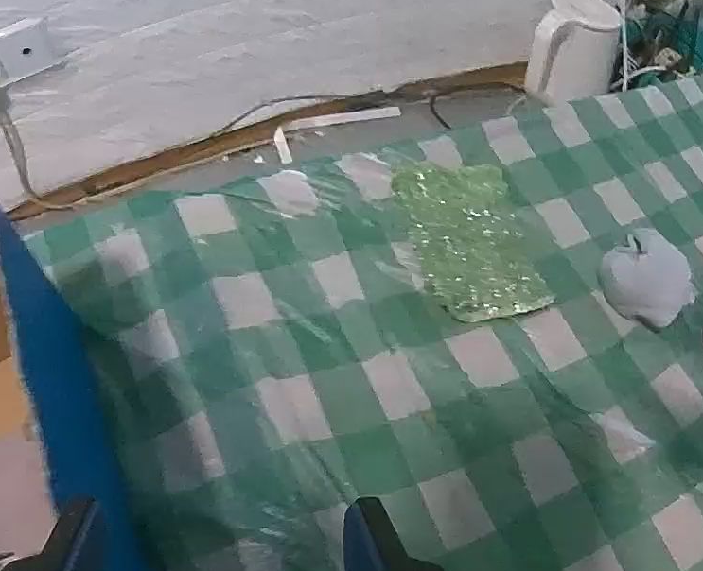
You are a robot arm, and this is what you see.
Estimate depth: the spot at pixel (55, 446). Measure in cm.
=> 16.5
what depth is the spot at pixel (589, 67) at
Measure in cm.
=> 83.0
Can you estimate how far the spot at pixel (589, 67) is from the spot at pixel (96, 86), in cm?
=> 75.6
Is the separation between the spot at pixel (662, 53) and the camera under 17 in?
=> No
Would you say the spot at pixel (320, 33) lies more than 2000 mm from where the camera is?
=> No
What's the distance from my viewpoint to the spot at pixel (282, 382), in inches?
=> 10.9
